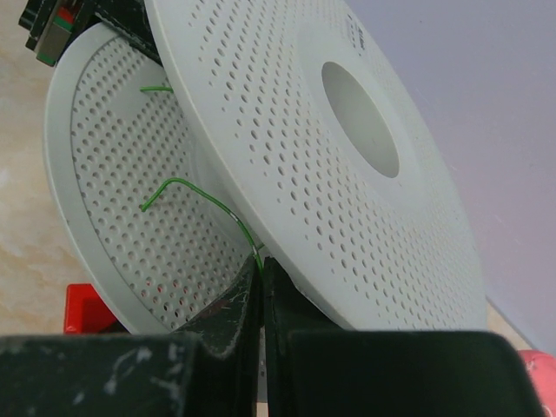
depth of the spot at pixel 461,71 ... 475 millimetres.
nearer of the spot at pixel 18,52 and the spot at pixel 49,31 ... The spot at pixel 49,31.
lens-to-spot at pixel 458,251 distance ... 178 millimetres.
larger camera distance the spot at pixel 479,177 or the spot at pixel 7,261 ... The spot at pixel 479,177.
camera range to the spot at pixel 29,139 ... 353 millimetres.
